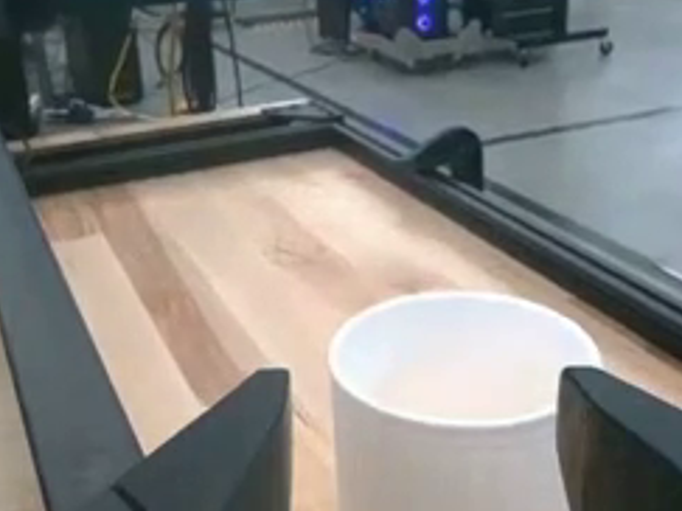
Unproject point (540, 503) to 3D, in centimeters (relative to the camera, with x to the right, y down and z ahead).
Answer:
(6.2, 7.7, 28.3)

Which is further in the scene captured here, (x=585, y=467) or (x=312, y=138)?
(x=312, y=138)

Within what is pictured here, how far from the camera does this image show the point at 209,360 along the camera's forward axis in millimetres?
473

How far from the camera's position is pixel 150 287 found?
55.6cm

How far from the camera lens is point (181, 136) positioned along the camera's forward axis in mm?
823

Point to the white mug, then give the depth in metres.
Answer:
[461, 447], 0.268 metres

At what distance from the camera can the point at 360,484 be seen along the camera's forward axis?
0.296 m

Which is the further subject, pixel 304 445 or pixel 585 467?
pixel 304 445

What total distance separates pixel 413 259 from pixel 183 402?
211 millimetres

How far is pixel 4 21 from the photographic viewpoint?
0.518 metres

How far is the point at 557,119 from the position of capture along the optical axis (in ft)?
12.505

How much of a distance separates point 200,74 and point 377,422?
129.7 cm

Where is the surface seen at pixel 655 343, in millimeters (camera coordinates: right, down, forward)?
(166, 47, 482)

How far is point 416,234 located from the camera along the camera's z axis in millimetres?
634

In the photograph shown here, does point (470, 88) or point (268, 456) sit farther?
point (470, 88)

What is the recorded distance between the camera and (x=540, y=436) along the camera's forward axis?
0.890 feet

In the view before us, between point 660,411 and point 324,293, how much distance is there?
0.461 metres

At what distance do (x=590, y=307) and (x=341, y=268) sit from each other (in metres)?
0.158
